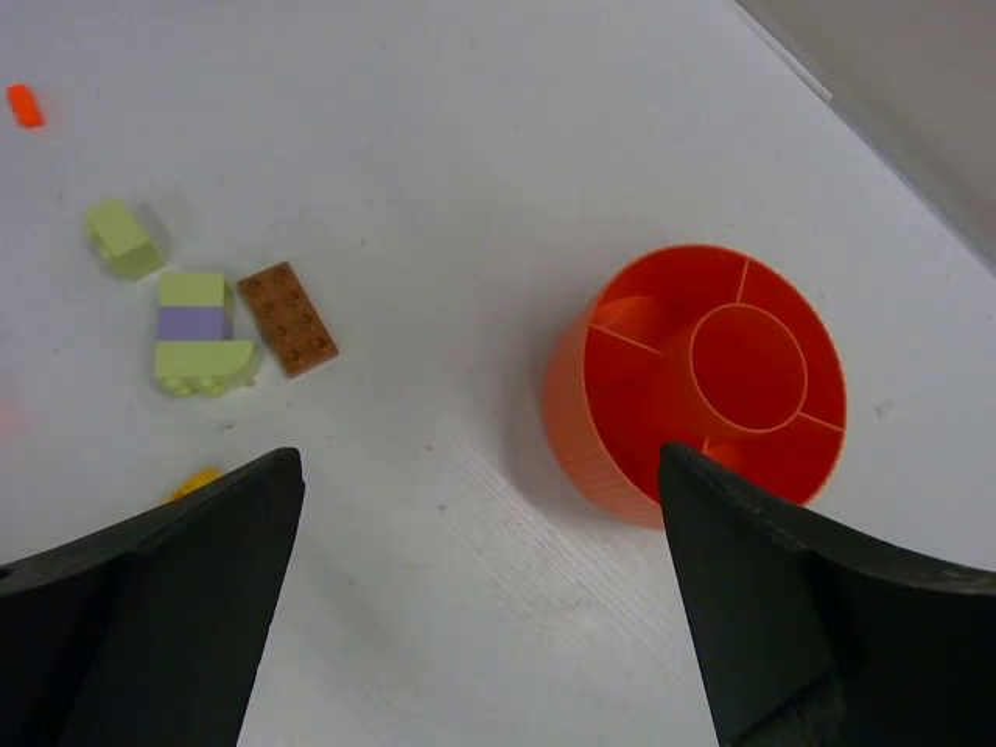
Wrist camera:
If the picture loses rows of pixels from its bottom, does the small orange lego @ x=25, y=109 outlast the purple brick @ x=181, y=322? yes
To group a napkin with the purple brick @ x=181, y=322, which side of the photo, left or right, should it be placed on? left
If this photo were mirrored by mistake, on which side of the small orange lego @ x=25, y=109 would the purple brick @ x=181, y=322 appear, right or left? left
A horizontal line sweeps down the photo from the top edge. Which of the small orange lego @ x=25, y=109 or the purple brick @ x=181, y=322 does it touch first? the small orange lego
